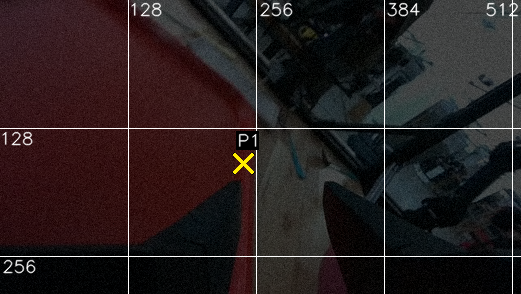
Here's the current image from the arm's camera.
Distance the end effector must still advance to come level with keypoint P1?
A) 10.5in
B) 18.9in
A)
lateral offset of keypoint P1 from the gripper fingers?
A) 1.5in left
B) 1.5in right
A)
